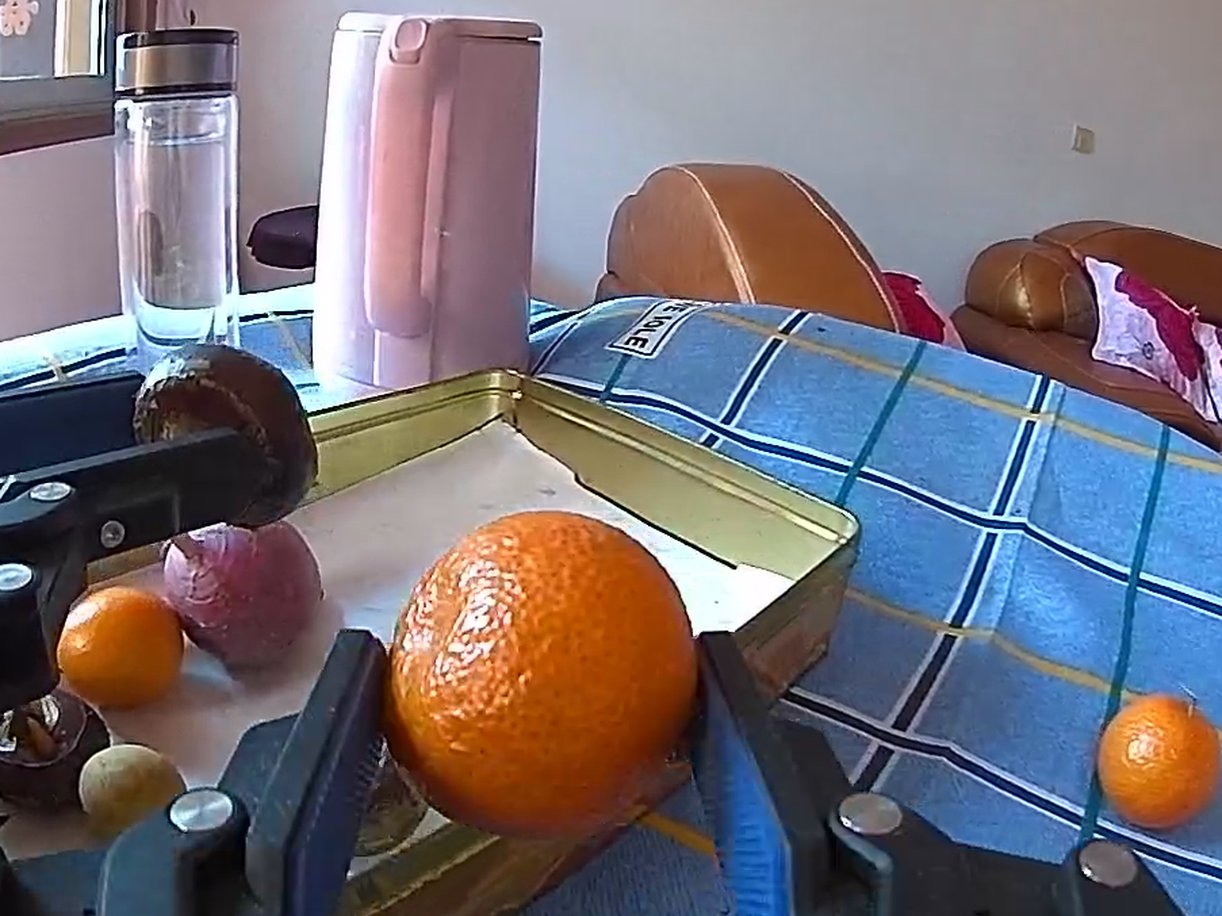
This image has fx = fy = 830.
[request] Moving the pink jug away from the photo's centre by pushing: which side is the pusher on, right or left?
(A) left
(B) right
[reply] (B) right
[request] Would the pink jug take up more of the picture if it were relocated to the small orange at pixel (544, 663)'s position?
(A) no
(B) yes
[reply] (B) yes
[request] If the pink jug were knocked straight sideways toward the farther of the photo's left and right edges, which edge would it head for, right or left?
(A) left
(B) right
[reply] (B) right
